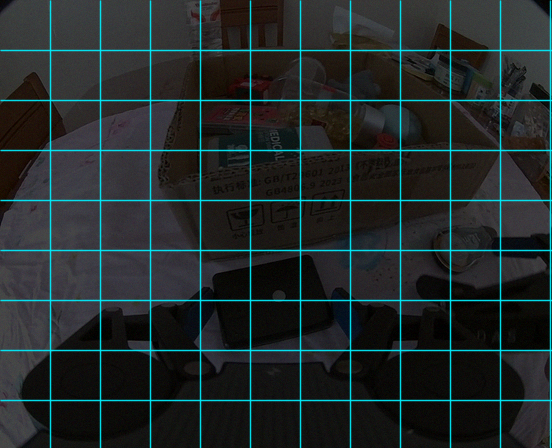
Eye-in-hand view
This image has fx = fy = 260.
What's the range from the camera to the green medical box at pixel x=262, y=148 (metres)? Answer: 0.158 m
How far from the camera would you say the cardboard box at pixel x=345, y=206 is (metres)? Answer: 0.153 m
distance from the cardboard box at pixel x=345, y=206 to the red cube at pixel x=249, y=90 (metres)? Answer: 0.188 m
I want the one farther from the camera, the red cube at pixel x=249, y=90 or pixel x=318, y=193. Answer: The red cube at pixel x=249, y=90
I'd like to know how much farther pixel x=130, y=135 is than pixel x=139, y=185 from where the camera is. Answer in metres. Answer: 0.053 m
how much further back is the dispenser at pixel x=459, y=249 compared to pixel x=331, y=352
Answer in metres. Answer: 0.029 m
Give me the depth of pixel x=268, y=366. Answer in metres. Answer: 0.060 m
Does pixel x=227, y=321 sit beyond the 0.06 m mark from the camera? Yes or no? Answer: Yes
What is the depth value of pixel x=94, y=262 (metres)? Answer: 0.167 m
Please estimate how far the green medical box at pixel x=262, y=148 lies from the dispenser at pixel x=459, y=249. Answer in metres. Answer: 0.170 m
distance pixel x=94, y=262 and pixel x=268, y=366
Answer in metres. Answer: 0.177 m
